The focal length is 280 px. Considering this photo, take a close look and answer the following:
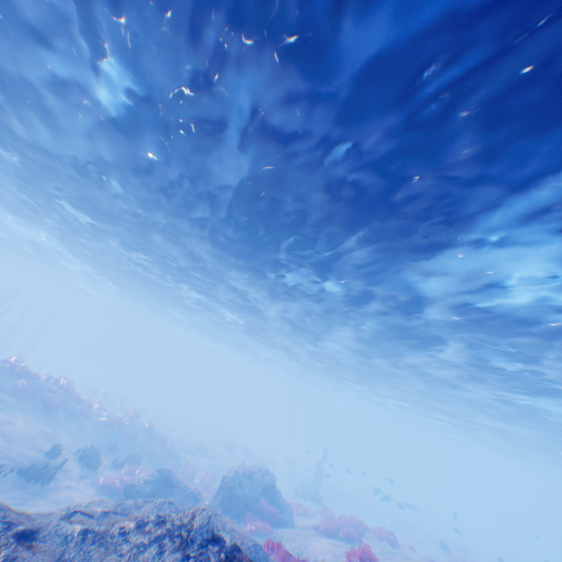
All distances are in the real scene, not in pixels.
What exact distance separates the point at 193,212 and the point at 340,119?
8316mm

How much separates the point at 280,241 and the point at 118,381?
5921 centimetres

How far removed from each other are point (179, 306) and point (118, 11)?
29771 mm

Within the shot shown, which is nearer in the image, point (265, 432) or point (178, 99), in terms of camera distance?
point (178, 99)

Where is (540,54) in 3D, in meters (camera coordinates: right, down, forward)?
(4.26, -3.72, 4.62)

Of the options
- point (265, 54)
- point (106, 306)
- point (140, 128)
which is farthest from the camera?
point (106, 306)

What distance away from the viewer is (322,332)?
2256 cm

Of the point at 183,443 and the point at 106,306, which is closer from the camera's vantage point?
the point at 183,443

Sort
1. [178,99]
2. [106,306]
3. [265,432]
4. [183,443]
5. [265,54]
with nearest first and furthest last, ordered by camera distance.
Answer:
1. [265,54]
2. [178,99]
3. [183,443]
4. [106,306]
5. [265,432]

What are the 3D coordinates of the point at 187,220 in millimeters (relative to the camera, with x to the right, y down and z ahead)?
(-4644, -2987, 13953)

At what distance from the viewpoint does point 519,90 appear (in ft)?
16.7

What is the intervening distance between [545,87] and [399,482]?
99452 millimetres

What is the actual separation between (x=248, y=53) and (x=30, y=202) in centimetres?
2157

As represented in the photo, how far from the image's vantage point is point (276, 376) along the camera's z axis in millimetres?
67500

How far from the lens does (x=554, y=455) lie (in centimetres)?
3366

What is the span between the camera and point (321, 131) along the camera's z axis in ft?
23.6

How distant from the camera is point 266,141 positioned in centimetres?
807

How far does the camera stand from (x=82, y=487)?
13.7 metres

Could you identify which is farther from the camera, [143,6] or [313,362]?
[313,362]

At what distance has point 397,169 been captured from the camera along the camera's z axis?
7.39m

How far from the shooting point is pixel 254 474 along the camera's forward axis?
17.4 m

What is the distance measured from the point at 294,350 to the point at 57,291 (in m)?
69.9

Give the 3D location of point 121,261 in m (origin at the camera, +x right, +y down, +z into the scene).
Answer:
(-14.11, -1.75, 24.88)
